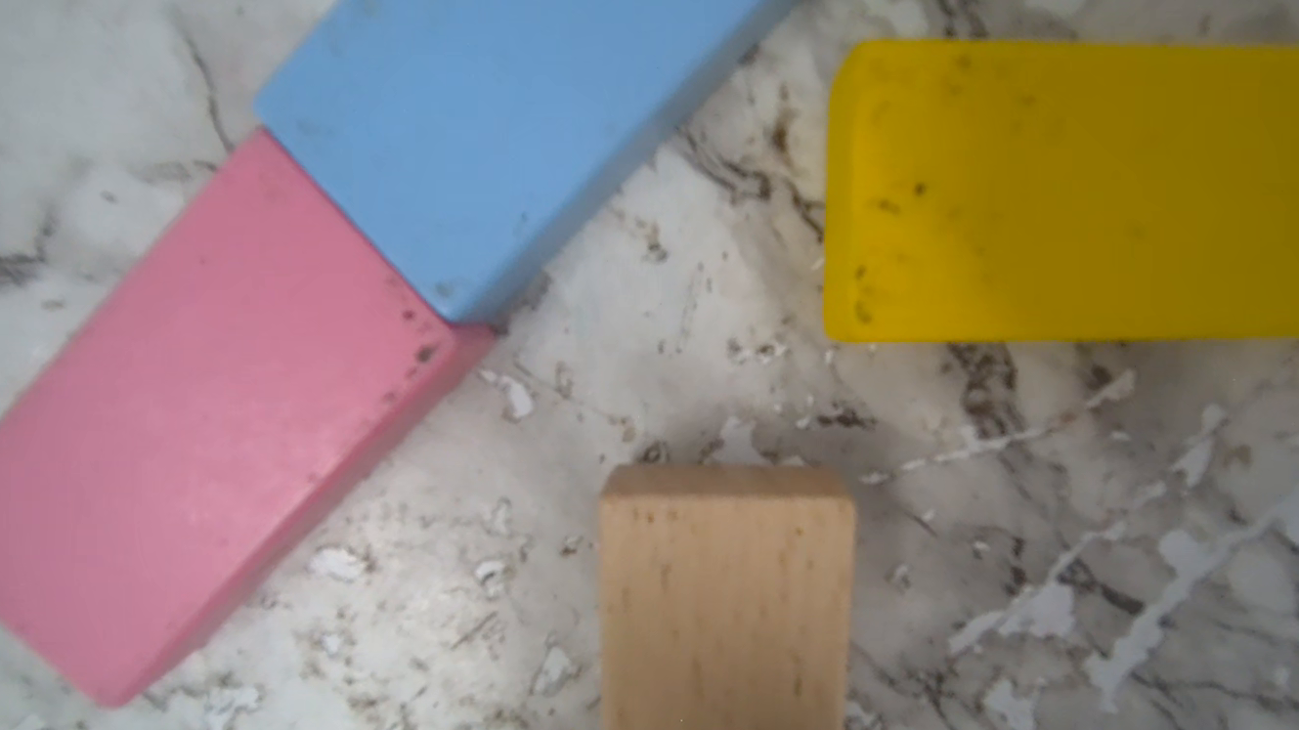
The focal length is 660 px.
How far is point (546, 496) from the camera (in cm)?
9.0
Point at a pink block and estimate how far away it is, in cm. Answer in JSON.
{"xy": [263, 358], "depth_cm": 7.1}
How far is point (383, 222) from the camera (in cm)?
6.9
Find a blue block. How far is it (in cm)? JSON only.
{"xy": [563, 3], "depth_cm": 6.6}
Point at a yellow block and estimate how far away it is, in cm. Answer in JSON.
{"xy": [1064, 191], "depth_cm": 7.3}
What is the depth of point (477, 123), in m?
0.068
